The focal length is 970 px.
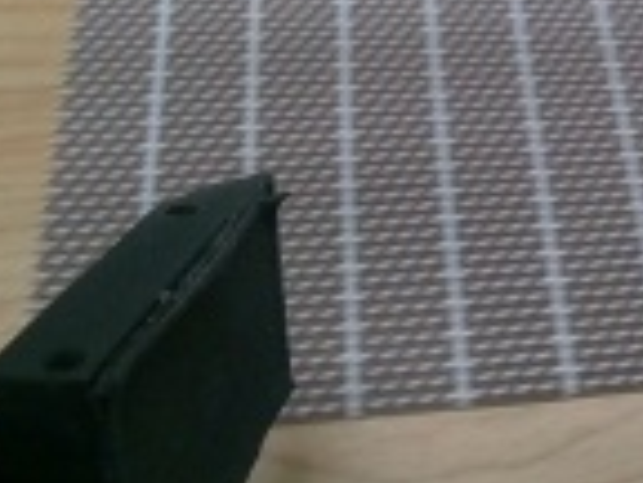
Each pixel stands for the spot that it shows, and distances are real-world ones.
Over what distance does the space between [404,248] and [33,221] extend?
46 mm

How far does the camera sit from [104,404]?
0.067 meters

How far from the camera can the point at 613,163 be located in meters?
0.127

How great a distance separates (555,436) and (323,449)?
0.027 m

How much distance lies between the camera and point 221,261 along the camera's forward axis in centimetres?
8.2

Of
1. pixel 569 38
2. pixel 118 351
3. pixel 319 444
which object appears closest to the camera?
pixel 118 351

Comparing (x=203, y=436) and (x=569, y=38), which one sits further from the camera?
(x=569, y=38)

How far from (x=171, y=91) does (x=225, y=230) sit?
0.192 feet

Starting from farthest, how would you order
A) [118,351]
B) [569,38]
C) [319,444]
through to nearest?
[569,38] > [319,444] > [118,351]

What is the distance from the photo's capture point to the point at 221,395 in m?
0.083

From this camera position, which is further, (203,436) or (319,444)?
(319,444)

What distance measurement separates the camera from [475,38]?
0.139 m

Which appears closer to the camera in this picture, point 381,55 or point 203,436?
point 203,436

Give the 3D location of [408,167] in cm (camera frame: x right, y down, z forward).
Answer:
(1.2, -1.0, 13.0)

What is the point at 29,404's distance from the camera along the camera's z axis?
0.067 m

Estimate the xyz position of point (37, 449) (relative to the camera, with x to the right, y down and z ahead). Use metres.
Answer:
(-0.017, 0.013, 0.068)

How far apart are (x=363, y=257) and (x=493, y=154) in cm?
2.3

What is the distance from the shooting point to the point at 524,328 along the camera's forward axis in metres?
0.118

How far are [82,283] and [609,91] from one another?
8.2 cm

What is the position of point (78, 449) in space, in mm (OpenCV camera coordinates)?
(-15, 13, 68)

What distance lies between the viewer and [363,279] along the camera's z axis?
12.4cm

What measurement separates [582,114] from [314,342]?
1.89 inches

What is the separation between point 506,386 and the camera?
11.5 cm
